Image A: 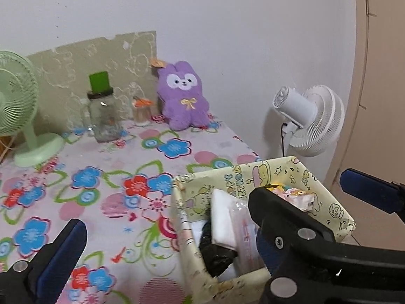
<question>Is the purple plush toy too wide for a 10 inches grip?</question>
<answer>No.</answer>
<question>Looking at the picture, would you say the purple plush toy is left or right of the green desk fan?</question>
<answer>Right.</answer>
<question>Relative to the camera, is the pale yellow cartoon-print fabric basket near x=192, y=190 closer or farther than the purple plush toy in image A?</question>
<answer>Closer.</answer>
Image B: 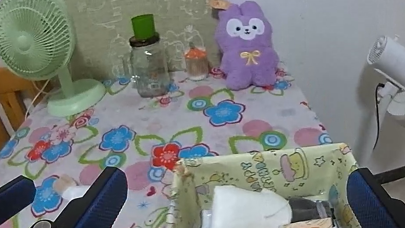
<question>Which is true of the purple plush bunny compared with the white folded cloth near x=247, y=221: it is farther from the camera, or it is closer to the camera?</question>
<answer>Farther.</answer>
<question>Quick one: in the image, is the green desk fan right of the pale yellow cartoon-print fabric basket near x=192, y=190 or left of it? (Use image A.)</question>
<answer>Left.</answer>
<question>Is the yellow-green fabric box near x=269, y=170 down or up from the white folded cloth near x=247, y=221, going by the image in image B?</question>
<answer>Up.</answer>
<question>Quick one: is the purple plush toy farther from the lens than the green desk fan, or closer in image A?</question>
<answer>Farther.</answer>
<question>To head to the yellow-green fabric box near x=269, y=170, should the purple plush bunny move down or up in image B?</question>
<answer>Down.</answer>
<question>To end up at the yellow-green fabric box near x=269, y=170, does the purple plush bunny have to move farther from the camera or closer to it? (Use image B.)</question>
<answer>Closer.</answer>
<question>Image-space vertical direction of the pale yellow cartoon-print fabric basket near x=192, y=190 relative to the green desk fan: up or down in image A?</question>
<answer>Down.</answer>
